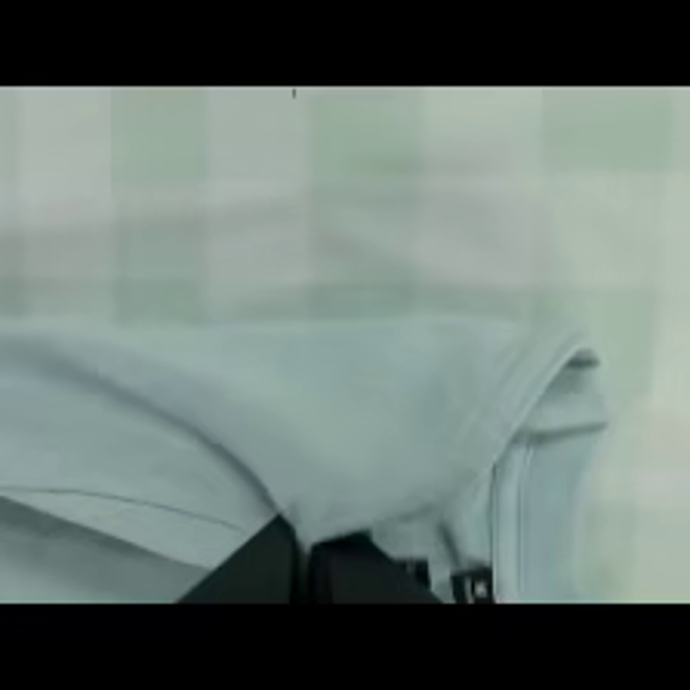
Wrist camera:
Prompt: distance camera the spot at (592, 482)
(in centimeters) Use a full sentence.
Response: Relative to the camera, the spot at (592, 482) sits at a depth of 25.4 cm.

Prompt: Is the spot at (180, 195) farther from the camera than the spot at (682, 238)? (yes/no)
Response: Yes

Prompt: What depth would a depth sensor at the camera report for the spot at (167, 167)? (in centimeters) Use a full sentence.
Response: The spot at (167, 167) lies at roughly 28.0 cm from the camera.

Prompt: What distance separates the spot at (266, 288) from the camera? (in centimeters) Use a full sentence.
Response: From where the picture was taken, the spot at (266, 288) is about 27.5 cm away.

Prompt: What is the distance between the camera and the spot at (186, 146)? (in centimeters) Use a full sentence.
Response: In this image, the depth of the spot at (186, 146) is roughly 27.7 cm.

